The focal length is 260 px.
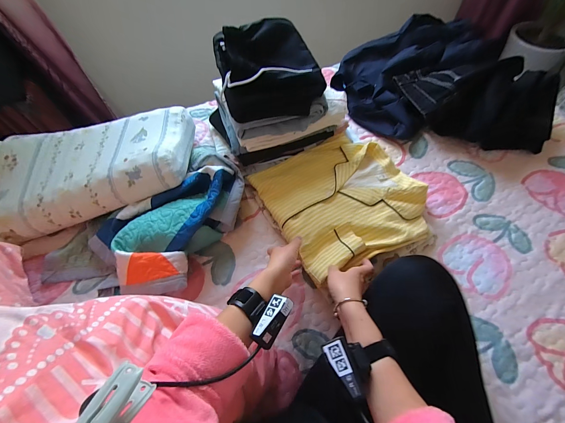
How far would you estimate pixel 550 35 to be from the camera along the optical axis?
50.03 inches

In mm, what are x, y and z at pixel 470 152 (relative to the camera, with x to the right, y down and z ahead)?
(531, -168, 740)

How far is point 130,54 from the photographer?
116.2 cm

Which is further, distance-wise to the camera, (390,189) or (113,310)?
(390,189)

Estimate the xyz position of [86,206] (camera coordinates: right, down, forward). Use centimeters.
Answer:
(-43.8, -1.1, 58.4)

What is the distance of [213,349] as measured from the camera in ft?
1.035

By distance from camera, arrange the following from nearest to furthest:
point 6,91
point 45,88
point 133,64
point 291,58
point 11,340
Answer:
point 11,340 < point 291,58 < point 6,91 < point 45,88 < point 133,64

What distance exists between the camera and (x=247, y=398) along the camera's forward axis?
1.306ft

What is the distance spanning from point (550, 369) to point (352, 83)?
2.762 feet

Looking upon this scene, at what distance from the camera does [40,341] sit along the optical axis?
293 millimetres

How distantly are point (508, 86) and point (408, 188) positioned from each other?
1.270 ft

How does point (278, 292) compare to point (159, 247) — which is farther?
point (159, 247)

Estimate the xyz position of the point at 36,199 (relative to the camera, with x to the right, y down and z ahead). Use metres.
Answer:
(-0.555, -0.027, 0.590)

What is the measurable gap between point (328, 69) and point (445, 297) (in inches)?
33.61

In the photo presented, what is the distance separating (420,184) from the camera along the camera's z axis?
0.614m

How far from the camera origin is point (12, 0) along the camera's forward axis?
75.6 centimetres

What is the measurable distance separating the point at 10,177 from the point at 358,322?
32.91 inches

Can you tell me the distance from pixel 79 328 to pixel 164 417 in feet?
0.573

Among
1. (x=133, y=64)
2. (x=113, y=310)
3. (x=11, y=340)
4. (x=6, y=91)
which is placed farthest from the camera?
(x=133, y=64)

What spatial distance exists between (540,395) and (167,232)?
740 mm

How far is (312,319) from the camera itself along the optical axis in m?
0.546

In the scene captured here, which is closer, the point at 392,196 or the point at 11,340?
the point at 11,340

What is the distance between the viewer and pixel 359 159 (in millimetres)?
662
